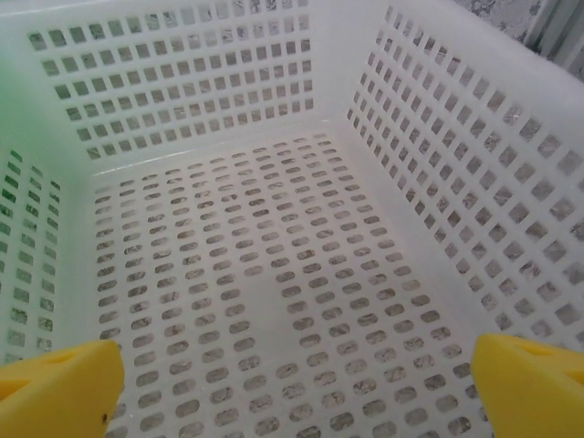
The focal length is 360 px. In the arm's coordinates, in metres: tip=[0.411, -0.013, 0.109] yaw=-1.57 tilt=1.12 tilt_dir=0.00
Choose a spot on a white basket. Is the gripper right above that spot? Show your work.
White basket: at (290, 198)
Going straight down, the gripper lands at: (298, 415)
Gap right in the picture ≈ -0.002 m
Gap up in the picture ≈ 0.126 m
Picture right, in the arm's axes = (cos(yaw), sin(yaw)) = (cos(-1.57), sin(-1.57)) = (0.001, -1.000)
Picture up, in the arm's axes = (-sin(yaw), cos(yaw)) = (1.000, 0.001)
Move = gap right × picture right + gap up × picture up = -0.002 × (0.001, -1.000) + 0.126 × (1.000, 0.001) = (0.126, 0.002) m
Goal = tip + move = (0.411, -0.013) + (0.126, 0.002) = (0.537, -0.011) m
Length of the move = √(0.126² + 0.002²) = 0.126 m
Lined up (within 0.02 m)? 0.126 ≥ 0.02, so no
